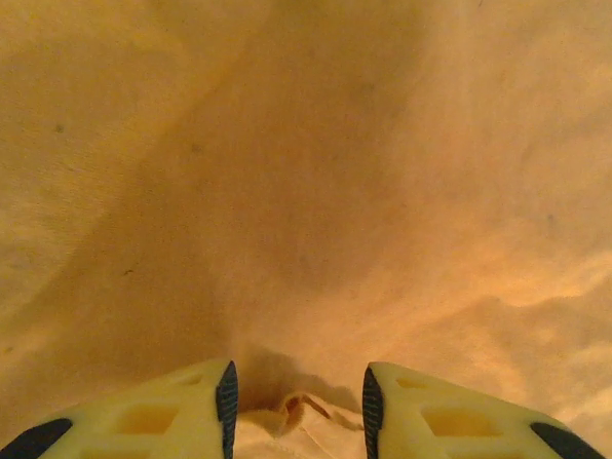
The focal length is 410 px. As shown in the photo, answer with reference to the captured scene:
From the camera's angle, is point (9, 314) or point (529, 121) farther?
point (529, 121)

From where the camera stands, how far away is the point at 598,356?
209mm

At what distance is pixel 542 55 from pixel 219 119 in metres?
0.134

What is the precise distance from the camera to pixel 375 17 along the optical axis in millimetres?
124

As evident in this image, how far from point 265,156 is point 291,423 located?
80 mm

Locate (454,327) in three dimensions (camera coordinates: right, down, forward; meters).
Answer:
(0.058, 0.038, 0.158)

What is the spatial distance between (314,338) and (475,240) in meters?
0.075

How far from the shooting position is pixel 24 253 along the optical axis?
9.1cm

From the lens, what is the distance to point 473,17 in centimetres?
14.2

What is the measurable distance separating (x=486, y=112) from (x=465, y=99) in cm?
1.1

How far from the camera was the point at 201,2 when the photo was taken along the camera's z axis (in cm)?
10.1

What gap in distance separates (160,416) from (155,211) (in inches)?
1.99

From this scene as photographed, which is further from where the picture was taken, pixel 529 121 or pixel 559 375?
pixel 559 375

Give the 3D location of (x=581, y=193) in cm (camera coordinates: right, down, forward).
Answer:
(12.4, -1.6, 18.3)

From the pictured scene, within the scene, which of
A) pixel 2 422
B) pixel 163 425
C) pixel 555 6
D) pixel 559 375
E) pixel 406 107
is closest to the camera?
pixel 163 425

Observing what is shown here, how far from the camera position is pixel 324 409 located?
130 mm

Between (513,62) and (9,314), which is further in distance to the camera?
(513,62)

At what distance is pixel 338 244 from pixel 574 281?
13.3 centimetres

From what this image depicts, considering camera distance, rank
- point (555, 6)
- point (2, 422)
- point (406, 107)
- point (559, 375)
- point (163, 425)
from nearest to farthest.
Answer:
point (163, 425)
point (2, 422)
point (406, 107)
point (555, 6)
point (559, 375)

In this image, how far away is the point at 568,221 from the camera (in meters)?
0.182

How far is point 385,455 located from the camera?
0.073 metres

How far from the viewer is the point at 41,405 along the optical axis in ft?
0.316

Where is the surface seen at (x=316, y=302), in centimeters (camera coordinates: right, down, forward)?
(0.3, 2.3, 12.8)
